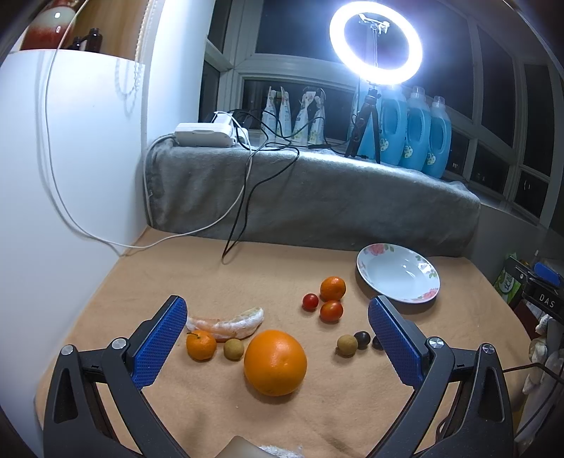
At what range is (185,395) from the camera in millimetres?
170

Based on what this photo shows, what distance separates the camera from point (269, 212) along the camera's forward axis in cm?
43.3

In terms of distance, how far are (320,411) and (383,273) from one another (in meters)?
0.301

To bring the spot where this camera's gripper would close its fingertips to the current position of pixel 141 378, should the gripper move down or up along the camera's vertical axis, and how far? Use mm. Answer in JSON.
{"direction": "down", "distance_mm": 20}

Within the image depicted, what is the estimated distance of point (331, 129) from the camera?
985mm

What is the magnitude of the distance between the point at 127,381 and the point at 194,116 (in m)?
0.718

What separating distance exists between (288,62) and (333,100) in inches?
12.58

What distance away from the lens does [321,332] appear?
0.275 meters

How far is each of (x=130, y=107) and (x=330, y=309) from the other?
49.7 centimetres

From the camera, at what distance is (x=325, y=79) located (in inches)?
34.94

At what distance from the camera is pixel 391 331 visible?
0.260 feet

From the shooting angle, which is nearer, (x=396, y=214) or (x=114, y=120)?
(x=114, y=120)

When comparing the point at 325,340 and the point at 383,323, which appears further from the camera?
the point at 325,340

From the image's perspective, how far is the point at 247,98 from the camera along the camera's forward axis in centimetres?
99.8

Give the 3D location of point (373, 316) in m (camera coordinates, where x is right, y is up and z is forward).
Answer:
(0.050, -0.043, 0.099)

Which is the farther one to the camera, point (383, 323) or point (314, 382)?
point (314, 382)

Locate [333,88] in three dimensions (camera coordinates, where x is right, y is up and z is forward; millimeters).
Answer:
(293, 767, 933)

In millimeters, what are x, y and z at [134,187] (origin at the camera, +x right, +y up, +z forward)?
(-297, 97, 372)

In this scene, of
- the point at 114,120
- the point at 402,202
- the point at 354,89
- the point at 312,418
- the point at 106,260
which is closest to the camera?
the point at 312,418

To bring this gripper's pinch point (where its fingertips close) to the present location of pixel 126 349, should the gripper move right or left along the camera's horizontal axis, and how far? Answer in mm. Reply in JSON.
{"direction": "left", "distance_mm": 58}

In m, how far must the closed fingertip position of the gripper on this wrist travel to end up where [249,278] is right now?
0.238

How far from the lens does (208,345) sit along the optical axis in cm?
21.5

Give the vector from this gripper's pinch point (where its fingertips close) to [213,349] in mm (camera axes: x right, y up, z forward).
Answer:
(-75, -99, 89)

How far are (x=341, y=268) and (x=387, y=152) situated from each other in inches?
17.72

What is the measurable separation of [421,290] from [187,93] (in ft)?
2.487

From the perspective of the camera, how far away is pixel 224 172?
39.4 centimetres

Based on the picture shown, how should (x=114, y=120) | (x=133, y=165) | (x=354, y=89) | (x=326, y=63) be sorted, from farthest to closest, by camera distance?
(x=354, y=89)
(x=326, y=63)
(x=133, y=165)
(x=114, y=120)
